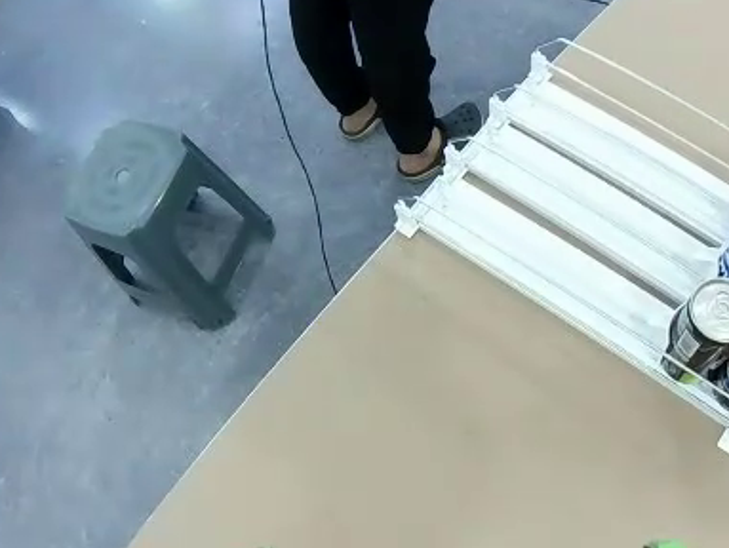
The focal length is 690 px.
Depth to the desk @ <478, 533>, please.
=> Around 53.9 cm
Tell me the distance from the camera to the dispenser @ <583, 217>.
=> Around 63.2 cm
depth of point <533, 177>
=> Around 66.1 cm
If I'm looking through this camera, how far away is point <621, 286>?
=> Around 59.5 cm
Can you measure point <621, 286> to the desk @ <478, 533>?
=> Around 25.8 cm
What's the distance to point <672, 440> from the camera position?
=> Around 53.4 cm
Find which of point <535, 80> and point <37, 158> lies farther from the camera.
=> Point <37, 158>
